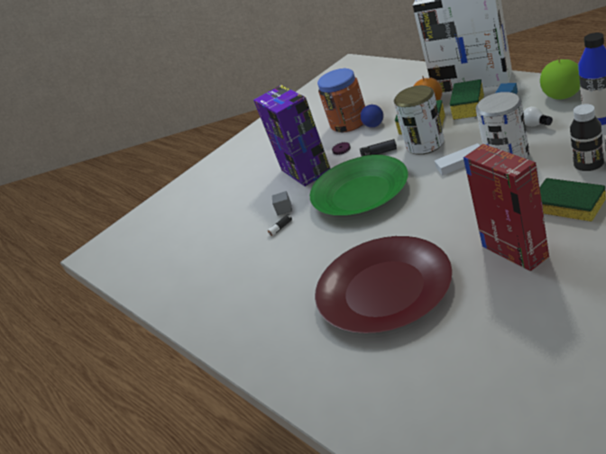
Input: ok so the plate at column 383, row 284 and the box at column 292, row 134, which one is further away from the camera in this shot
Output: the box
Input: Please compute the straight-line distance between the box at column 292, row 134 and the surface at column 430, row 276. [meters]
Output: 0.414 meters
Input: Is the battery at column 379, row 148 located more distant from the camera compared to the sponge at column 572, row 198? (yes/no)
Output: yes
Input: I need the actual distance from the battery at column 379, row 148 to the sponge at column 572, row 198, not the on-screen one. [meters]
Output: 0.412 meters
Input: I need to know which of the surface at column 463, row 441 and the surface at column 357, row 156 is farther from the camera.
Output: the surface at column 357, row 156
